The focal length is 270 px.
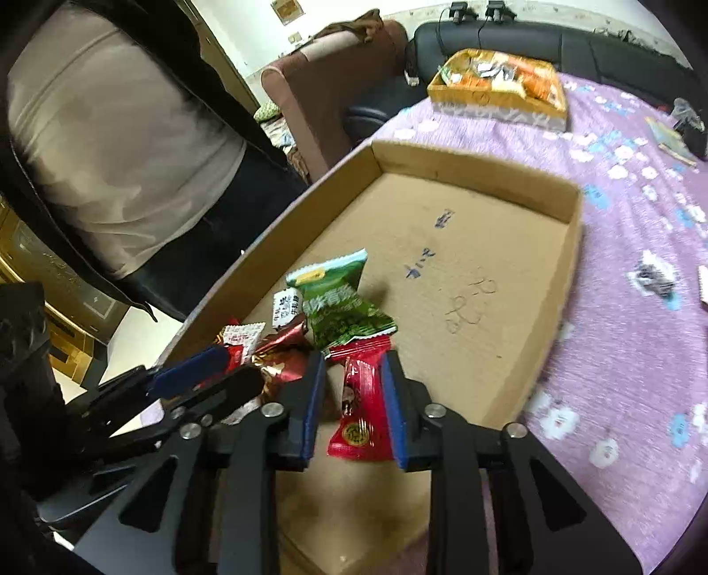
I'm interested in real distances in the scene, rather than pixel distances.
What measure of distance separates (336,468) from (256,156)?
46.3cm

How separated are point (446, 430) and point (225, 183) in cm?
44.5

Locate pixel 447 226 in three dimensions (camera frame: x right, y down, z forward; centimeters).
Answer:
(7.3, -5.0, 19.4)

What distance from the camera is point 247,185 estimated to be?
412 mm

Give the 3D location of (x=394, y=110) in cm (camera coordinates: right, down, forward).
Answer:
(18.8, -79.7, 99.5)

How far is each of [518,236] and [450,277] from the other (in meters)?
0.063

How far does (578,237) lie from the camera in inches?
4.37

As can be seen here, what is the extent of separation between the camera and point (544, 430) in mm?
101

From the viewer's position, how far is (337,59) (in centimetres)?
91.9

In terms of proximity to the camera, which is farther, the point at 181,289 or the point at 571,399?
the point at 181,289

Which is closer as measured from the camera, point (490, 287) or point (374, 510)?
point (374, 510)

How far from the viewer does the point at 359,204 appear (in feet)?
0.815

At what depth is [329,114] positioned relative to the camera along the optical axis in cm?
108.5

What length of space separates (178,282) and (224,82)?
2964mm

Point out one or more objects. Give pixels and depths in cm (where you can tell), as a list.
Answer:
- purple floral tablecloth (620, 266)
- red packet (361, 412): 12.4 cm
- shallow cardboard box (465, 164): 19.1 cm

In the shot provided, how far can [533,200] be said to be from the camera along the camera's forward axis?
0.164 m

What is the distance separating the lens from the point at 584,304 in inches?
4.86
